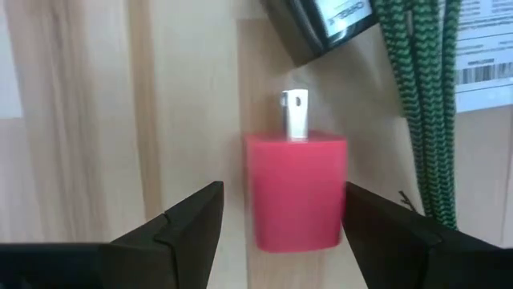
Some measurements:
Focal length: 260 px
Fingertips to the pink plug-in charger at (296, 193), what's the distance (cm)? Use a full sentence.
The pink plug-in charger at (296, 193) lies roughly 2.3cm from the fingertips.
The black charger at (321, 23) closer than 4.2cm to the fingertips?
No.
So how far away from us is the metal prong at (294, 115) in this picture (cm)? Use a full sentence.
Seen from the camera, the metal prong at (294, 115) lies at a depth of 9.3cm.
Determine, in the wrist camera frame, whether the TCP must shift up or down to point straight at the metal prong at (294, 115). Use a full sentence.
In my own camera frame, to point at the metal prong at (294, 115) I have to go up.
